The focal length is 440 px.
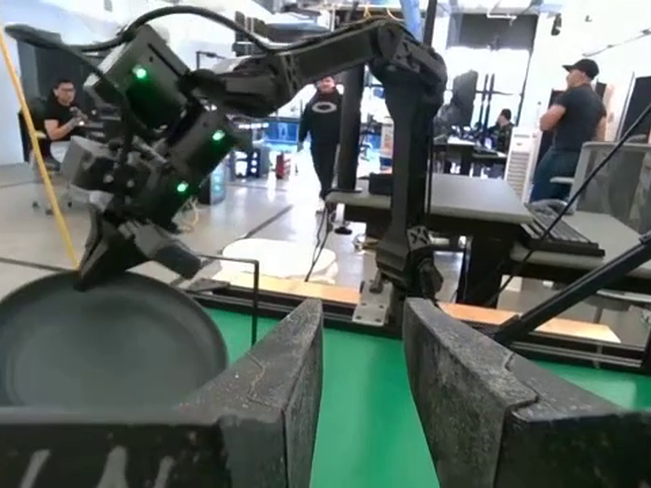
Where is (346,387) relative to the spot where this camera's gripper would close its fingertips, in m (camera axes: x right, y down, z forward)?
(0.017, 0.160, 0.440)

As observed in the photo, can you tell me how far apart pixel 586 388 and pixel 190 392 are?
50.5 cm

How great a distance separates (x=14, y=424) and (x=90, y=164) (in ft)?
1.200

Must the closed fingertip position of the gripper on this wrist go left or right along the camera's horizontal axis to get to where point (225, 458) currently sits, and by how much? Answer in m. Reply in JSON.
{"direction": "left", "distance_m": 0.018}

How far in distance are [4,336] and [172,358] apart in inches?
5.06

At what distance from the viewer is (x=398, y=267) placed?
65.3 centimetres

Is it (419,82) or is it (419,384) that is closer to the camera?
(419,384)

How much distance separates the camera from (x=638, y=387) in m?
0.582

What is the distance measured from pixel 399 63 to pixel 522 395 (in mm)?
520

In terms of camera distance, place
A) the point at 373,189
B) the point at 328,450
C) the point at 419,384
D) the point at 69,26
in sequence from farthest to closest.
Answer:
the point at 69,26 → the point at 373,189 → the point at 328,450 → the point at 419,384

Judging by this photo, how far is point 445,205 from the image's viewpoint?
938 millimetres

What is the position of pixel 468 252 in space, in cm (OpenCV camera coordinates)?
(31.2, 1.9, 96.0)

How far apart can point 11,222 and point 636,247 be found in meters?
4.202

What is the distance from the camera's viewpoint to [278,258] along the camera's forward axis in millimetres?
1577

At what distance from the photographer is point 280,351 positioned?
3.00 inches

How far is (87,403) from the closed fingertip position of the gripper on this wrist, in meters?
0.317

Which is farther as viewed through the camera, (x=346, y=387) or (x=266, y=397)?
(x=346, y=387)

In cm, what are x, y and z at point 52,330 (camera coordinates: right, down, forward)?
(-22.8, 7.2, 36.2)

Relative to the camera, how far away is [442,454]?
81 mm

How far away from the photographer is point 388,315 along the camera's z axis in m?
0.699

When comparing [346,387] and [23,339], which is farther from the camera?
[346,387]

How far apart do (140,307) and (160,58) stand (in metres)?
0.221

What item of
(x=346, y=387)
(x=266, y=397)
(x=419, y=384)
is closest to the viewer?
(x=266, y=397)

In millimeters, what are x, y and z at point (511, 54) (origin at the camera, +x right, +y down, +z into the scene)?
(2048, -2078, 4821)

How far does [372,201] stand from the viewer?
3.265 ft

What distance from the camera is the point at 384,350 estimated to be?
63.7cm

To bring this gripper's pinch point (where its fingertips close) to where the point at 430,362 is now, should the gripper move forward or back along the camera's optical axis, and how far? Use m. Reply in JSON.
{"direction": "back", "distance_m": 0.024}
